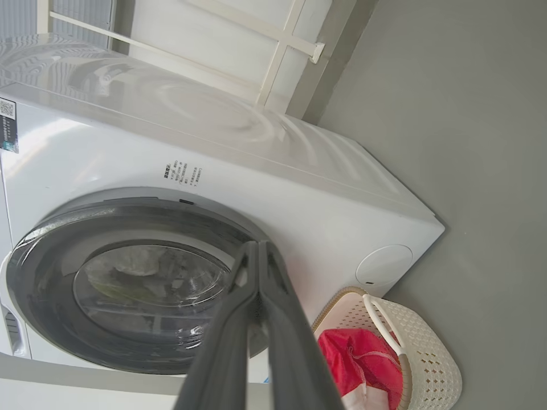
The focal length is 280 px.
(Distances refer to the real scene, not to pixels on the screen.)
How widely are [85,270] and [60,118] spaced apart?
233 mm

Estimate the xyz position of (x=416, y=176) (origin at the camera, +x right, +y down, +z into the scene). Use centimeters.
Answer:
(27.7, -5.6, 56.5)

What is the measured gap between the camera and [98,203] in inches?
12.81

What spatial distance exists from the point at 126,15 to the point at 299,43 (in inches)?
22.41

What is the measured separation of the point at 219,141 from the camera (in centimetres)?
39.5

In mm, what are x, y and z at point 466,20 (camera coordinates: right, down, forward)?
(366, -350, 540)

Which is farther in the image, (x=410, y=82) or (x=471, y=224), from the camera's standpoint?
(x=410, y=82)

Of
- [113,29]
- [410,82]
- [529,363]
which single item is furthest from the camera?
[113,29]

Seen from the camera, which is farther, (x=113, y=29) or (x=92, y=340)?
(x=113, y=29)

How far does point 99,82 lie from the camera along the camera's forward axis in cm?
40.4

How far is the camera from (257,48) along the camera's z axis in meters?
0.95

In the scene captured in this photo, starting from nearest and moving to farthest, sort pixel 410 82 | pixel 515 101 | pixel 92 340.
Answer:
pixel 515 101 < pixel 92 340 < pixel 410 82

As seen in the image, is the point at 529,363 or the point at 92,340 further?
the point at 92,340

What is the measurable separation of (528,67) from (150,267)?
25.42 inches

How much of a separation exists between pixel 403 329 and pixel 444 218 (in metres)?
0.20

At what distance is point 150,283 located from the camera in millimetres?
471

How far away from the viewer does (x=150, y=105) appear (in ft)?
1.34

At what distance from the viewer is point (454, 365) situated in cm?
40.8

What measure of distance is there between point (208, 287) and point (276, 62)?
79.6 centimetres

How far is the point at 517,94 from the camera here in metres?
0.42

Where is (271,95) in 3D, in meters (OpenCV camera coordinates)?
(-0.008, -0.414, 1.052)

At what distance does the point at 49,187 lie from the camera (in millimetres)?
332

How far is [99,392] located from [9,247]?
4.118 feet
